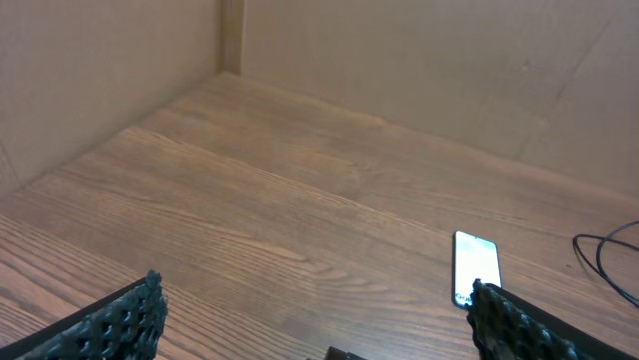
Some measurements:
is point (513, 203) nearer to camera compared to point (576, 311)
Nope.

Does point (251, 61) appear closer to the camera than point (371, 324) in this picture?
Nope.

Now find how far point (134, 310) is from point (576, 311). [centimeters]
64.9

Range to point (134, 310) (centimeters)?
8.0

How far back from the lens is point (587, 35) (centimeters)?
67.3

